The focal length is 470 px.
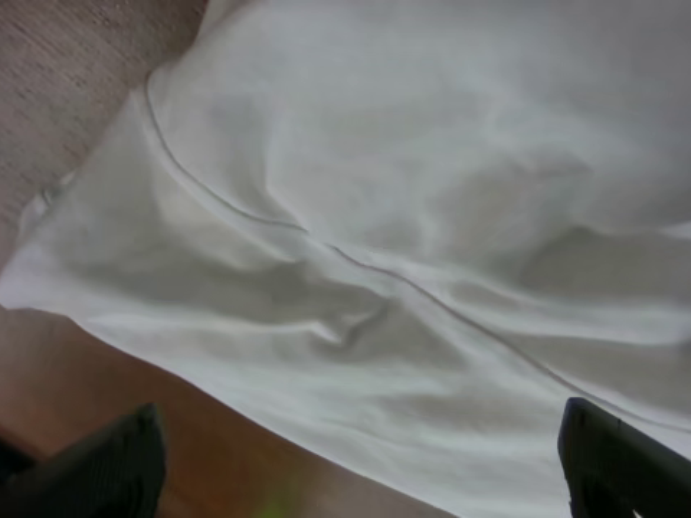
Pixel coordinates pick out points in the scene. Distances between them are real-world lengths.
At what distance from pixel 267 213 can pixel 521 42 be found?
3.05 inches

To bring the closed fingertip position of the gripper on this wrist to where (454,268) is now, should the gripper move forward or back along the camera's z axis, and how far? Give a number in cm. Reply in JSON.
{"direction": "forward", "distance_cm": 3.2}

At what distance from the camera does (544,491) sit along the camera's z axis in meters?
0.162

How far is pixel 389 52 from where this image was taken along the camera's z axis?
4.00 inches

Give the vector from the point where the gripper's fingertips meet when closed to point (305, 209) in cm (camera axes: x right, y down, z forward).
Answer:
(-1.4, -4.8, 3.4)

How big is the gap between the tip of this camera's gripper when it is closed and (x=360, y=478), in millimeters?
118

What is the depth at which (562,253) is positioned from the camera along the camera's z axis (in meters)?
0.120

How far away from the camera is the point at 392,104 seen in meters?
0.108

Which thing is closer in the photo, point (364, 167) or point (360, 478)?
point (364, 167)

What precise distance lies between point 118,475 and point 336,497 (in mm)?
153

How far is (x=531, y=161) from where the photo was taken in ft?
0.355

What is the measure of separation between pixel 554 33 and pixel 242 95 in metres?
0.072

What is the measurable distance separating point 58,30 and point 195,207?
0.194 ft

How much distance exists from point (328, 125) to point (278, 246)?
0.041m

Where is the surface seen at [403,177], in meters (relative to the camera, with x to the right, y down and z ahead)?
(0.015, -0.021, 0.118)

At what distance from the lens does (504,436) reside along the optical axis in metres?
0.151

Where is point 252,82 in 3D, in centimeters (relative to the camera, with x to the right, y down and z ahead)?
(-2.2, -4.3, 11.4)

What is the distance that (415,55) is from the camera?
100 millimetres

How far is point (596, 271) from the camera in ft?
0.388

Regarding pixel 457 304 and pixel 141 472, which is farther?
pixel 457 304

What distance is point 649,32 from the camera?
8.9 cm

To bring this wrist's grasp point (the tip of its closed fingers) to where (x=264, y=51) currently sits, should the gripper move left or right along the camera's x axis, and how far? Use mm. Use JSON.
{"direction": "left", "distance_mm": 22}

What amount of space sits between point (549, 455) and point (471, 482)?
3.3 centimetres

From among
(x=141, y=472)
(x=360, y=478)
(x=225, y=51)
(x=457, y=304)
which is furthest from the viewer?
(x=360, y=478)

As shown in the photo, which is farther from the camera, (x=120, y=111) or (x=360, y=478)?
(x=360, y=478)

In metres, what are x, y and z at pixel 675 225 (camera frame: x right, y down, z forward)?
(0.079, -0.008, 0.108)

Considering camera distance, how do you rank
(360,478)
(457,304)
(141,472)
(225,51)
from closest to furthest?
(141,472) → (225,51) → (457,304) → (360,478)
